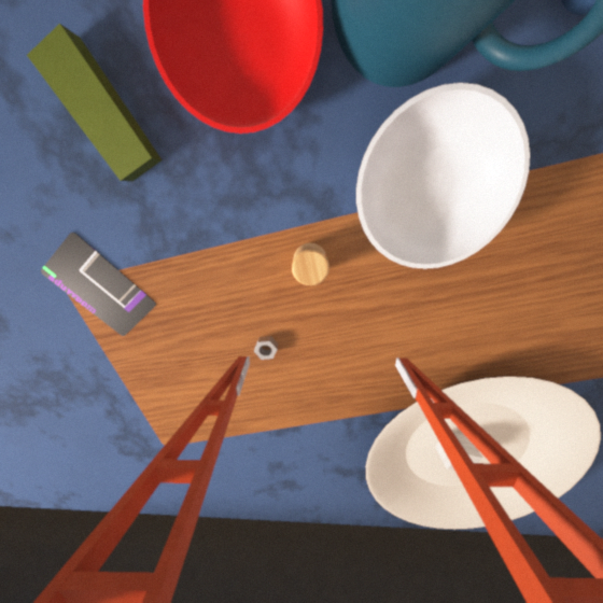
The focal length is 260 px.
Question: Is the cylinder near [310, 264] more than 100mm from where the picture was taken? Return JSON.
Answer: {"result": true}

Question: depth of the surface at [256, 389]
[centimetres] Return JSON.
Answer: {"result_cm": 27.3}

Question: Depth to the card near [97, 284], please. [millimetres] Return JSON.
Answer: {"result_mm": 228}

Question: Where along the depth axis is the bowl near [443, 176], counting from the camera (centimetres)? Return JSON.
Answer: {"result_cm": 18.7}

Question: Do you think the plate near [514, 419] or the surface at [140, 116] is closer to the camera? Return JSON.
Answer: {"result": "surface at [140, 116]"}

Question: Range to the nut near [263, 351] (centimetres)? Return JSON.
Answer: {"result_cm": 24.9}

